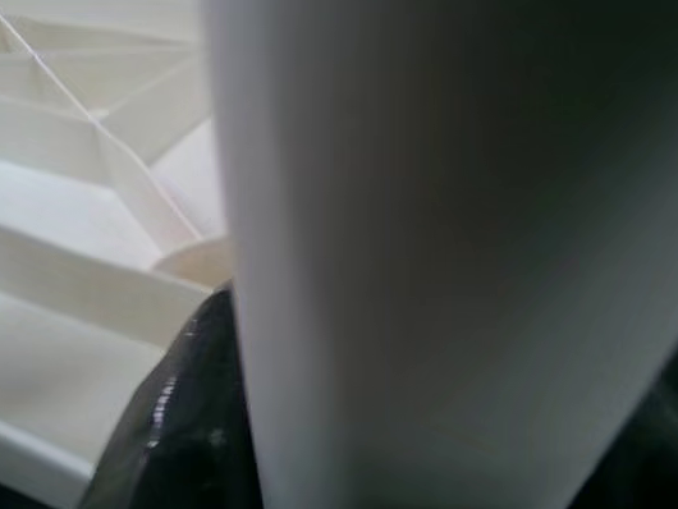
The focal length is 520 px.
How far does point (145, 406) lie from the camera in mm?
59

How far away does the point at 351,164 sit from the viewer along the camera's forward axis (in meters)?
0.050

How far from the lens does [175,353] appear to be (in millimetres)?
64

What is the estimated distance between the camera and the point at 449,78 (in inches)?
1.73

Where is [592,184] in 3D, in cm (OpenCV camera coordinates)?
(2.3, -0.6, 4.8)

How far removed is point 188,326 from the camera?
67 mm

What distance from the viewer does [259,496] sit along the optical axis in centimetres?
6.1

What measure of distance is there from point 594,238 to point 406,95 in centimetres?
2.4

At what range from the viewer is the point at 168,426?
0.185 ft

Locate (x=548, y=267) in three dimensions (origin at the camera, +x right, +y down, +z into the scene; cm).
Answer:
(2.1, 0.1, 5.2)

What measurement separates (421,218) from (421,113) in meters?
0.010

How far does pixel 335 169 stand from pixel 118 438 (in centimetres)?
4.0

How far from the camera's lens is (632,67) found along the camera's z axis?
4.2 centimetres

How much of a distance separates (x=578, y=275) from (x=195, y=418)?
4.3cm

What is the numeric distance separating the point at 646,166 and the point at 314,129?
0.103 feet

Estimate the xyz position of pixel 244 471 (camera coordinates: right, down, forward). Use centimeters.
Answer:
(-1.1, 2.4, 5.9)

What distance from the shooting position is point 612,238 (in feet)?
0.170
